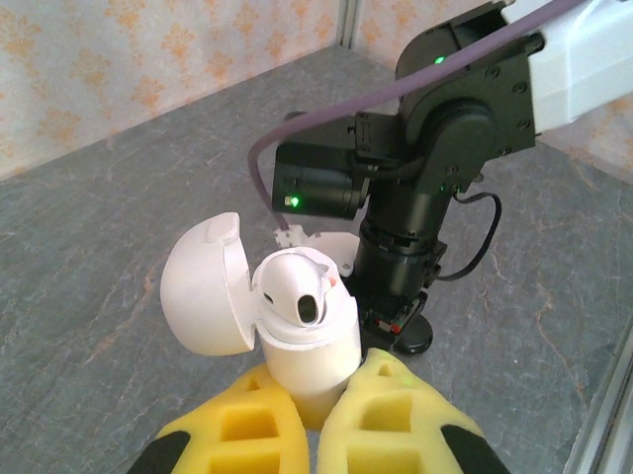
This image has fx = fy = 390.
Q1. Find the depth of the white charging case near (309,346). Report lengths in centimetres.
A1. 7.2

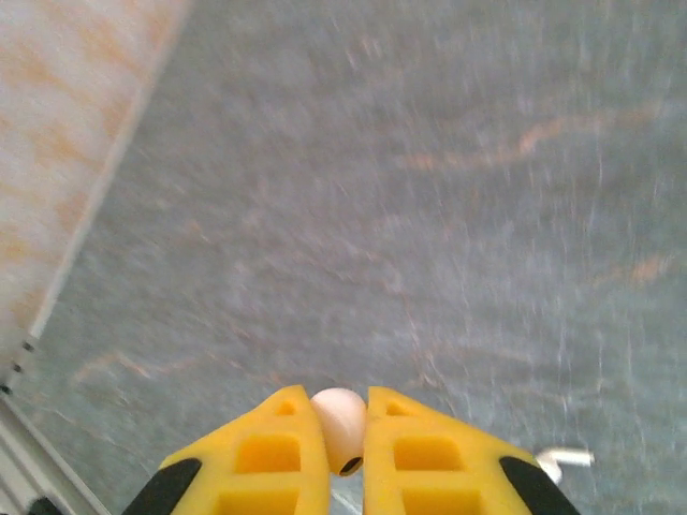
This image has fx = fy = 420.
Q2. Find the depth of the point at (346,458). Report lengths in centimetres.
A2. 8.4

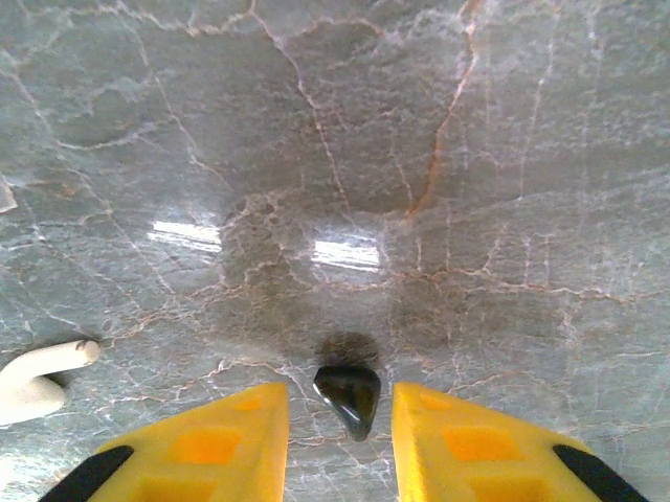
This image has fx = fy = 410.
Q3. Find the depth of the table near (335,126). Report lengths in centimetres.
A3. 6.9

